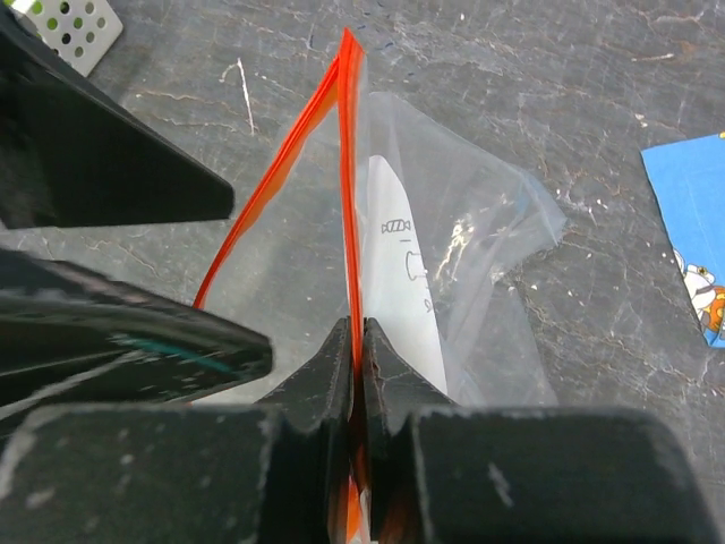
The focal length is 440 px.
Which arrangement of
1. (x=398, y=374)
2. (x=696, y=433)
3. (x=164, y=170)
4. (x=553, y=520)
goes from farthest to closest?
1. (x=696, y=433)
2. (x=164, y=170)
3. (x=398, y=374)
4. (x=553, y=520)

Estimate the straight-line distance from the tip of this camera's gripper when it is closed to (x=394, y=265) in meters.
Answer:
0.024

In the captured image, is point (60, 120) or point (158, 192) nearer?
point (60, 120)

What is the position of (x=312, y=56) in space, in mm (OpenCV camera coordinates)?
(-41, -176, 357)

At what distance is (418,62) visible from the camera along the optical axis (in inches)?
13.93

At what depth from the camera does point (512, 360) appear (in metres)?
0.315

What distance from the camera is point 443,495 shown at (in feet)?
0.109

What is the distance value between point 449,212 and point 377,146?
0.248 feet

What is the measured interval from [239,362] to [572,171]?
31.2 cm

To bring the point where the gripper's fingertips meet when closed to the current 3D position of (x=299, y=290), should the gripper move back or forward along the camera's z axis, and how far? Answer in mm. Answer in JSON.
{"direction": "forward", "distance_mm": 176}

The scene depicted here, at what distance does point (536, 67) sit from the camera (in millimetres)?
351

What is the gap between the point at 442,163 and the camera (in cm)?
34.0

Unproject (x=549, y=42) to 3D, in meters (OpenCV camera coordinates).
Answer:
(0.152, -0.187, 0.355)

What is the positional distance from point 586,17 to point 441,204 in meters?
0.201

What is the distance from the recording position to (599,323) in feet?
1.042

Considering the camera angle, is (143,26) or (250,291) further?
(143,26)

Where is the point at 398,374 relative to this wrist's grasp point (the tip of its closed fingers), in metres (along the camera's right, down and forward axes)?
(0.010, 0.005, -0.054)

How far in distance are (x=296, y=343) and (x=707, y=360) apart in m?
0.294

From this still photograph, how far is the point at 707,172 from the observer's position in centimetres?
33.2

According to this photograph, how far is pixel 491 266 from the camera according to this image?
32.6 cm

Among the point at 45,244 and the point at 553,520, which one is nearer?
the point at 553,520

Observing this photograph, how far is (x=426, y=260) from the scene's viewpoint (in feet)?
1.076

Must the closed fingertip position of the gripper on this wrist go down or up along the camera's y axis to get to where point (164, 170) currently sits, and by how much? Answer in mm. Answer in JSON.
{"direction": "up", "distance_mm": 52}

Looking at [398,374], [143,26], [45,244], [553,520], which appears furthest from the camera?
[143,26]

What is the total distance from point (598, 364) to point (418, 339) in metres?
0.225

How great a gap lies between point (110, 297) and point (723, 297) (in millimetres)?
387

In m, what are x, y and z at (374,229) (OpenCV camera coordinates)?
(0.004, -0.016, 0.158)
